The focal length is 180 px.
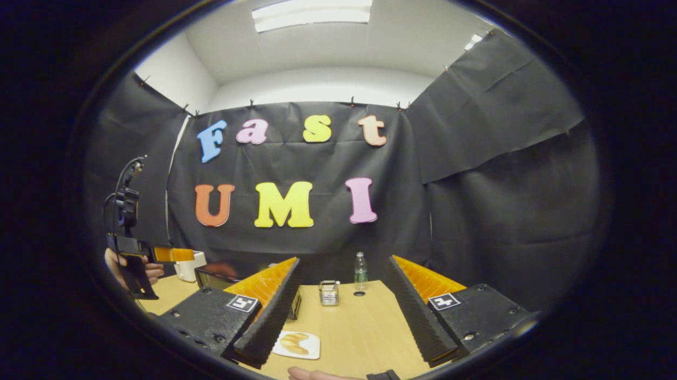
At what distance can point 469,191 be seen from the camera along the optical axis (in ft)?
2.180

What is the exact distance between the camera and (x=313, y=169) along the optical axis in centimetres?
112.0

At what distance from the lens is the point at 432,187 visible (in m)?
0.945

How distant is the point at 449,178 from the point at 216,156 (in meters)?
1.570

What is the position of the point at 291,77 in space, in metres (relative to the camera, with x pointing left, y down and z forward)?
(0.749, -2.020, 2.121)

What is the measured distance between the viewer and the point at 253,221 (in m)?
0.956

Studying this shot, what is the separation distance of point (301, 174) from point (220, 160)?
2.123 ft

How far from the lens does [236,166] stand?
1040 millimetres

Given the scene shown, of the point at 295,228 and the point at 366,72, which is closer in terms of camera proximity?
the point at 295,228

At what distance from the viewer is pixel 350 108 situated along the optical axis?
1319 mm

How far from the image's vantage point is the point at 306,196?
3.434 feet

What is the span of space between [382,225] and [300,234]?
0.483m

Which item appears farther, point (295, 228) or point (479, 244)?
point (295, 228)

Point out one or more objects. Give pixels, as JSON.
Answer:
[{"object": "metal wire holder", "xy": [329, 292]}, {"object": "oven", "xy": [222, 274]}, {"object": "clear bottle", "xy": [360, 270]}]

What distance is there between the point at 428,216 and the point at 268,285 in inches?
41.21

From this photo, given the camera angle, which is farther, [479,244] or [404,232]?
[404,232]

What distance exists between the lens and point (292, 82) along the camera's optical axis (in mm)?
2065

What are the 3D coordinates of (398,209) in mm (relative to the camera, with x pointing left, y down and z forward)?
(-358, 131, 993)
